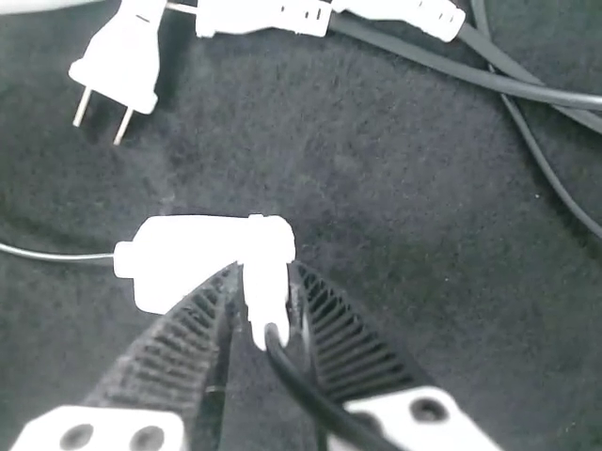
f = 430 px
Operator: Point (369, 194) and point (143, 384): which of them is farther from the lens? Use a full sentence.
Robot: Comparing point (143, 384) and point (369, 194), the more distant object is point (369, 194).
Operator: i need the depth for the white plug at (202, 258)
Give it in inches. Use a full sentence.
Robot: The camera depth at the white plug at (202, 258) is 5.1 in.
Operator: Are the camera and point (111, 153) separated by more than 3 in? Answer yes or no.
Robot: Yes.
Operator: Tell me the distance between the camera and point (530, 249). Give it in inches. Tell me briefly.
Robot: The z-distance from the camera to point (530, 249) is 6.1 in.
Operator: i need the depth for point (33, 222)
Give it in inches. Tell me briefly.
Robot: The distance from the camera to point (33, 222) is 5.7 in.
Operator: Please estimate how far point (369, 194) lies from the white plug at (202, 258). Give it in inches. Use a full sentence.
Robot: Measured in 3D, the distance from point (369, 194) to the white plug at (202, 258) is 2.3 in.
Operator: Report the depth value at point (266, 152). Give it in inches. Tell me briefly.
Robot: The range from the camera to point (266, 152) is 5.6 in.
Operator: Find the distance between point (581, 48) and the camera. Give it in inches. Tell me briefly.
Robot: The camera is separated from point (581, 48) by 5.4 in.
